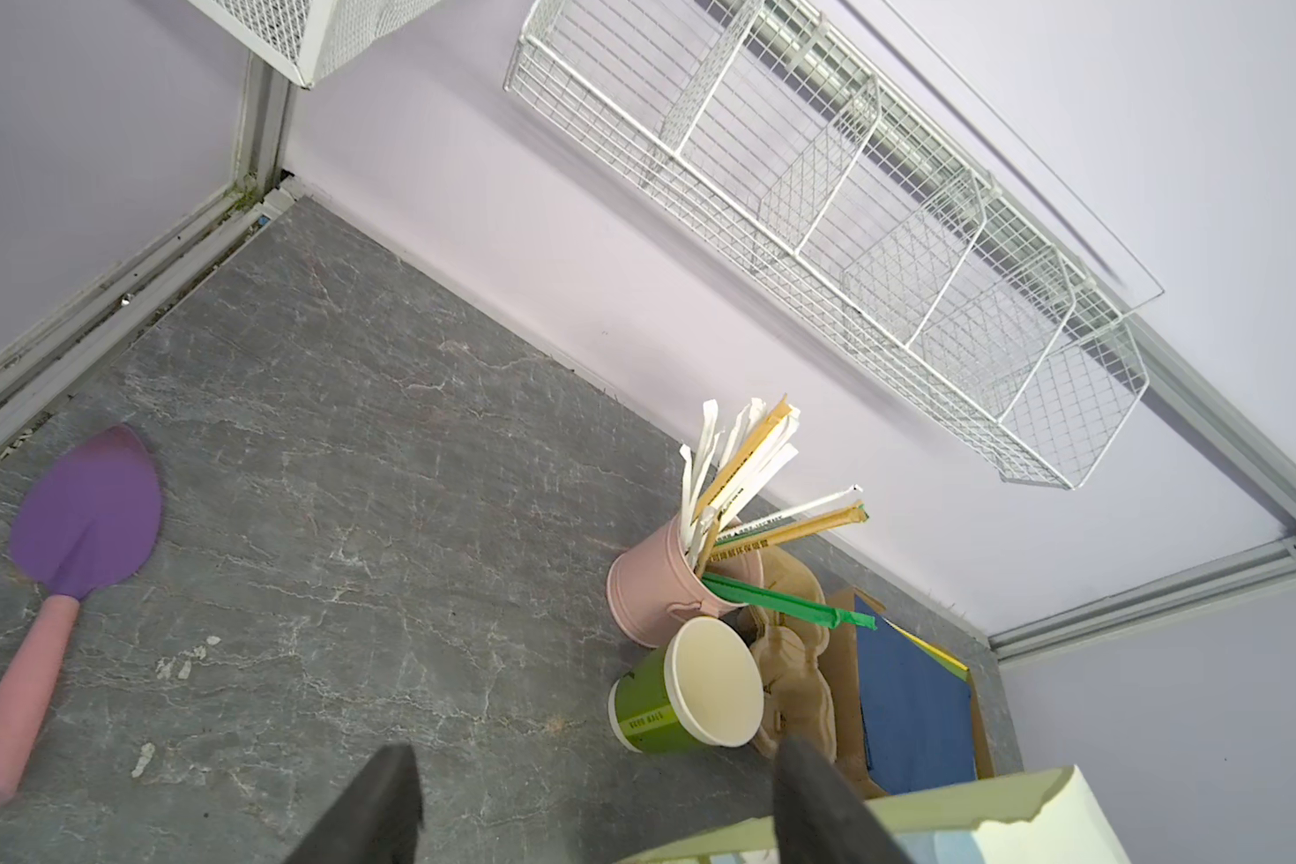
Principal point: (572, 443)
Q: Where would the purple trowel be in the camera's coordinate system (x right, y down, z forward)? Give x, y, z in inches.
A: (-12.5, 2.0, 14.8)
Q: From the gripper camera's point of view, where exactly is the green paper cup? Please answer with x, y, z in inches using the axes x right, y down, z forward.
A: (3.0, 6.8, 17.0)
